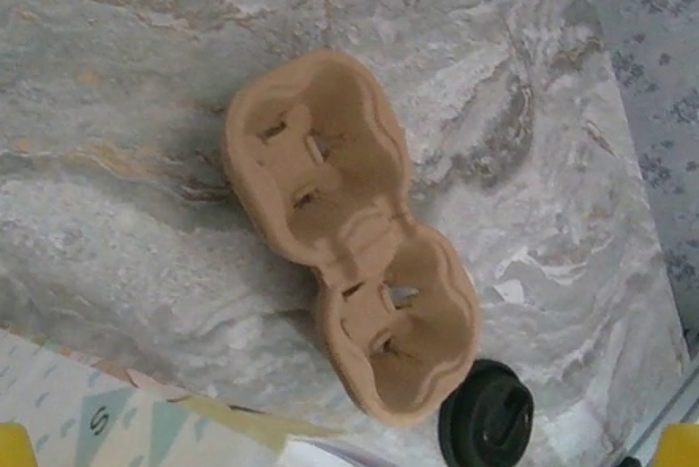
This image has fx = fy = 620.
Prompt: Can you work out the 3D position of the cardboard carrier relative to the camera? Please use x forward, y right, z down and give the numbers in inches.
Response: (13.3, 0.4, 0.5)

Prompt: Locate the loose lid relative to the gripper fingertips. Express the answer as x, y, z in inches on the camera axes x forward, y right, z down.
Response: (13.7, 4.2, 4.2)

